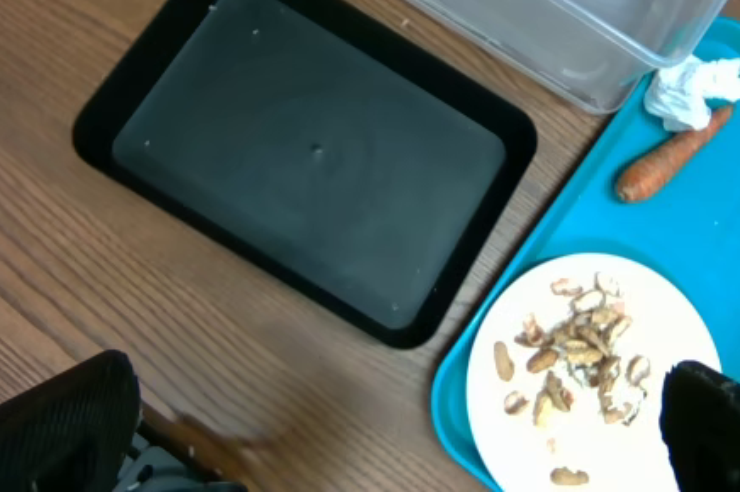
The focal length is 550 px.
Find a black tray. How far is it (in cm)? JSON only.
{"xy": [274, 117], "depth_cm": 39.9}
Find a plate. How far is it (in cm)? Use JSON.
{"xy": [613, 450], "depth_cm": 38.3}
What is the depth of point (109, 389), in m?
0.09
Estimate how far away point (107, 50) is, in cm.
39.3
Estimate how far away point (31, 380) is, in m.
0.35
